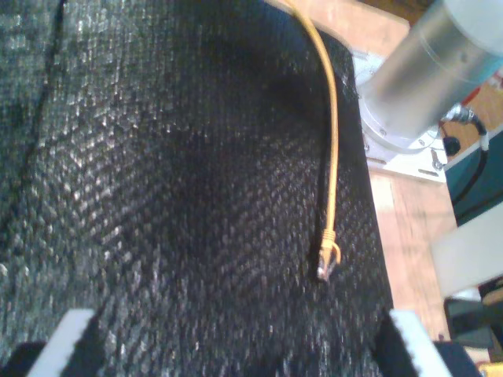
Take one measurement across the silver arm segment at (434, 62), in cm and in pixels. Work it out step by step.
Real size ~ 9.4 cm
Edges: (408, 32), (464, 97)
Size in the image = sqrt((464 - 408)**2 + (97 - 32)**2) = 86 px
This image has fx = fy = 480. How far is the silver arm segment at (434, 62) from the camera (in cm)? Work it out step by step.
Distance from the camera = focal length * real size / size in the image = 480 * 9.4 / 86 = 52.5 cm
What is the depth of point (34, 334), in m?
0.267
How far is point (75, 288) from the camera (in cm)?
28.6
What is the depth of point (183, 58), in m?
0.422
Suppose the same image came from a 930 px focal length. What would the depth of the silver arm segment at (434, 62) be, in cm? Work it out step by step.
Distance from the camera = focal length * real size / size in the image = 930 * 9.4 / 86 = 101.7 cm
